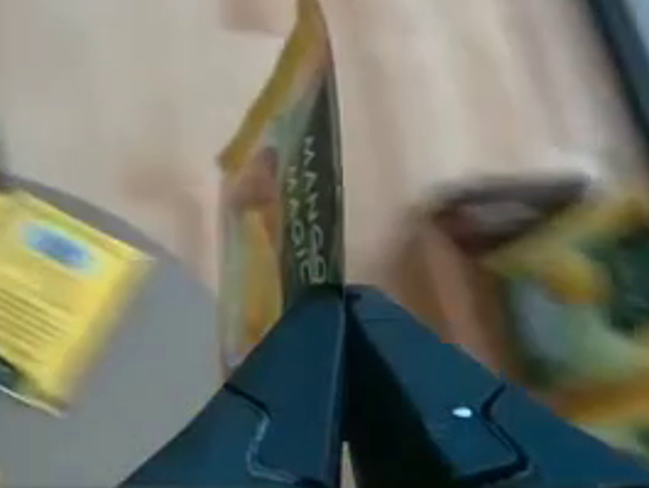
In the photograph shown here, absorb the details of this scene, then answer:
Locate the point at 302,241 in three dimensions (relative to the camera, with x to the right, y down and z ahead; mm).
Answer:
(-4, -1, 138)

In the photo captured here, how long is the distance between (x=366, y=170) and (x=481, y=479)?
1.066 ft

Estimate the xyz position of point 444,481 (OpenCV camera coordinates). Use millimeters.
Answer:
(10, 19, 67)

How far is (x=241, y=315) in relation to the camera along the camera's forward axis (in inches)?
6.22

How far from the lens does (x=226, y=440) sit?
65mm

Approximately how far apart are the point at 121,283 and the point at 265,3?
0.176 meters

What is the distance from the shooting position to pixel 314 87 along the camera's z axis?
0.139m

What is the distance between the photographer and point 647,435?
0.934 feet

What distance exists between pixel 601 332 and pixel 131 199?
20.2 cm

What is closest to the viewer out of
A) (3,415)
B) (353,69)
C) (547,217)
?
(3,415)

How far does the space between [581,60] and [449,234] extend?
17.4 cm

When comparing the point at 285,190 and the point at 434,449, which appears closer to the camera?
the point at 434,449

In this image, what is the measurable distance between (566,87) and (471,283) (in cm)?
14.3

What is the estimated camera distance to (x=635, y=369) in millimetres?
298

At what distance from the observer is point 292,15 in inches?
16.33

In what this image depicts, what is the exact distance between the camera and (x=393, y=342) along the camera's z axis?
88 mm

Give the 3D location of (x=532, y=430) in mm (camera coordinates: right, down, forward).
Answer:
(17, 15, 69)

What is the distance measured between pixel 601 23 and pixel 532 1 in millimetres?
40

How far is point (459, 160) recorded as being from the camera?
39.7 centimetres

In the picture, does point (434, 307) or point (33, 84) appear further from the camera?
point (33, 84)

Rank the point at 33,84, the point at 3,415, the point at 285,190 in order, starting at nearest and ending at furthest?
1. the point at 285,190
2. the point at 3,415
3. the point at 33,84

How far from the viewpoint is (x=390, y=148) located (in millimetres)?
391

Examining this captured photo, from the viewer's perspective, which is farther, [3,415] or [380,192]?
[380,192]
